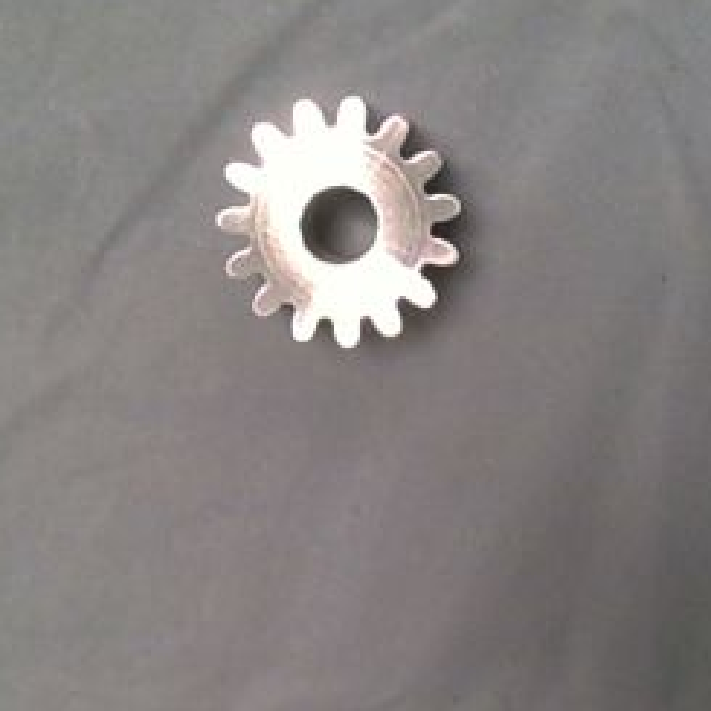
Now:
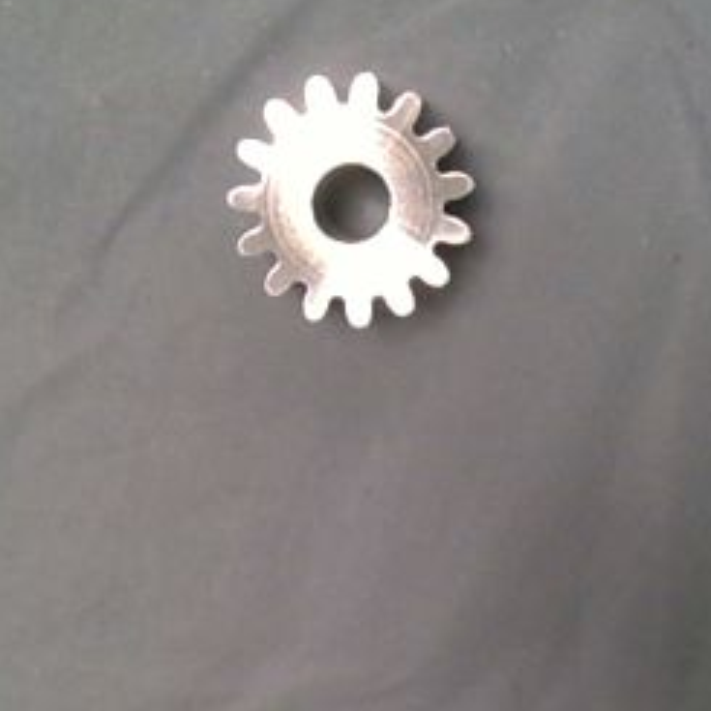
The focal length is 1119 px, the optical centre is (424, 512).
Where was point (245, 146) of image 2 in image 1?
[234, 168]
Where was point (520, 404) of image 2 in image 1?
[508, 423]
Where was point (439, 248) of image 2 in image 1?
[426, 269]
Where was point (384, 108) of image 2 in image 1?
[371, 131]
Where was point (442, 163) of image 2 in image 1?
[429, 186]
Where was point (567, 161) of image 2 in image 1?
[553, 182]
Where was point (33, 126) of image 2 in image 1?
[23, 147]
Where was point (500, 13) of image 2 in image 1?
[486, 36]
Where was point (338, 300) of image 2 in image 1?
[326, 321]
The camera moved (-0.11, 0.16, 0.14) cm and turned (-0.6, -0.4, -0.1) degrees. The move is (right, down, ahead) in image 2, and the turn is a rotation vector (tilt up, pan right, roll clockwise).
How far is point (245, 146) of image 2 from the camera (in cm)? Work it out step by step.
Same point in image 1: (234, 168)
Lens distortion: small
Without the rotation = (234, 168) rotated by (0.6, 0.4, 0.1) degrees = (242, 155)
Disparity in y = 155 − 146 = 9 px, too small to triangulate
Depth by eye ≈ 24.1 cm
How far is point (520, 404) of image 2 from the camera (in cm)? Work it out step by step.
Same point in image 1: (508, 423)
Lens distortion: small
Without the rotation = (508, 423) rotated by (0.6, 0.4, 0.1) degrees = (516, 411)
Disparity in y = 411 − 404 = 7 px, too small to triangulate
Depth by eye ≈ 26.5 cm
